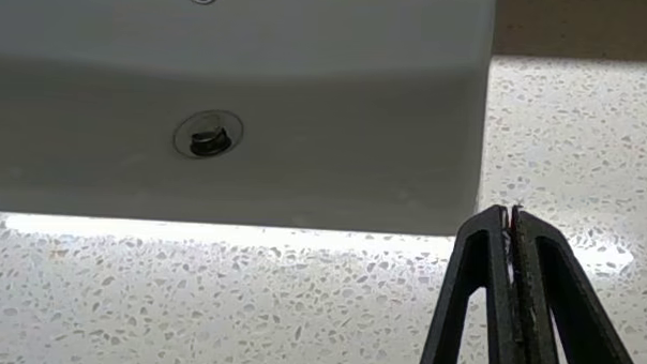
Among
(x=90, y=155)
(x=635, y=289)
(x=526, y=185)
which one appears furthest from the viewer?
(x=90, y=155)

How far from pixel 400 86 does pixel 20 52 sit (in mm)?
338

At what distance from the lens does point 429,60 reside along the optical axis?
568 millimetres

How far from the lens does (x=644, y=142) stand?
1.007 feet

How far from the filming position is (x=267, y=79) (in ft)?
2.041

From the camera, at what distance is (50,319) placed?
295 millimetres

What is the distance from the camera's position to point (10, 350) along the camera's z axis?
28.6 cm

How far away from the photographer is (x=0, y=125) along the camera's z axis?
639 millimetres

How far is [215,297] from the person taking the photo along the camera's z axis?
29.1 centimetres

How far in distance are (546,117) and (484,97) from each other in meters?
0.048

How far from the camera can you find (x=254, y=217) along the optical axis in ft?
1.703

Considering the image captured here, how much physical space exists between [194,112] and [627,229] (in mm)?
427

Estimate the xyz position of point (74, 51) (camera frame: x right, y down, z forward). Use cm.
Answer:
(-20.9, -11.0, 66.4)

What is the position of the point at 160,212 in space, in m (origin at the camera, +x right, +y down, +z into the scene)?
(-0.117, 0.024, 0.543)

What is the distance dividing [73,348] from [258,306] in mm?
70

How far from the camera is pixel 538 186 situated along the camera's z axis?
0.302 metres

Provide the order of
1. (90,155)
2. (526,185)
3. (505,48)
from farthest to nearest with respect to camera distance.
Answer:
(90,155)
(505,48)
(526,185)

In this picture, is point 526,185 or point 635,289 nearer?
point 635,289

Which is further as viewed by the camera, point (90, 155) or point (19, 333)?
point (90, 155)

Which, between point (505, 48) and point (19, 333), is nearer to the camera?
point (19, 333)

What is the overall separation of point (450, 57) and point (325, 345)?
0.357 m

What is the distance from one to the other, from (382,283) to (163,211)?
30.2cm

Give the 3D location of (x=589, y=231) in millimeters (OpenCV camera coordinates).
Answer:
(112, 20, 277)
